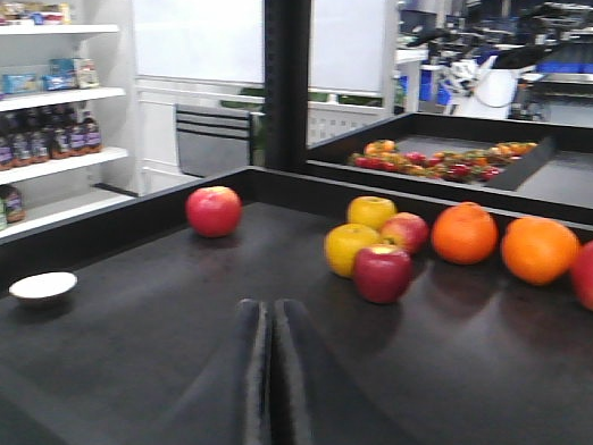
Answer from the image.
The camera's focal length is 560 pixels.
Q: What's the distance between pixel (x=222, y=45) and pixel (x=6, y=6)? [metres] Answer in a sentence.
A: It comes to 1.090 m.
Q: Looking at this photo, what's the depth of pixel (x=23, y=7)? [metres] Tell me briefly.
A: 2.489 m or so.
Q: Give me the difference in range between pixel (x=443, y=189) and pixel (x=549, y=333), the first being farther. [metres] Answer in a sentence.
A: It's 0.346 m farther away.
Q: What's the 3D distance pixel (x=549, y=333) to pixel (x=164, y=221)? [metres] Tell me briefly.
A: ~0.635 m
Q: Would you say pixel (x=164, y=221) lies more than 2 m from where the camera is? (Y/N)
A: N
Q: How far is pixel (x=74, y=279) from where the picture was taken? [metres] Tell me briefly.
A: 0.758 m.
